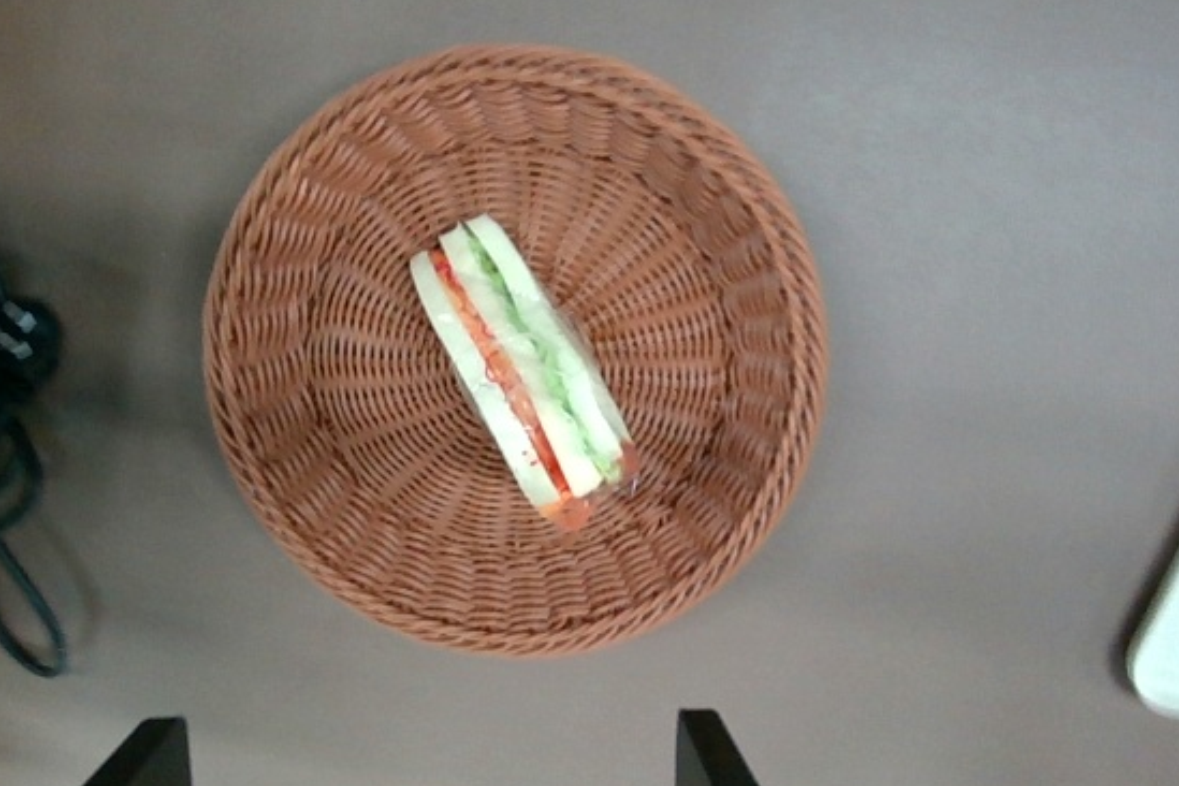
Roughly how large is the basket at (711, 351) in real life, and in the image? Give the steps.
Real size ≈ 28.9 cm
Opposite edges: (205, 351), (825, 351)
Size in the image = 825 - 205 = 620 px
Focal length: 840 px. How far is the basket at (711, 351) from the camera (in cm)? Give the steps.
Distance from the camera = focal length × real size / size in the image = 840 × 28.9 / 620 = 39.2 cm
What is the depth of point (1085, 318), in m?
0.428
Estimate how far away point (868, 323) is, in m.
0.432
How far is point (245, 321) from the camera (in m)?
0.396
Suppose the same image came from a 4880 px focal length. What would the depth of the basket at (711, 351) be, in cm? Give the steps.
Distance from the camera = focal length × real size / size in the image = 4880 × 28.9 / 620 = 227.5 cm
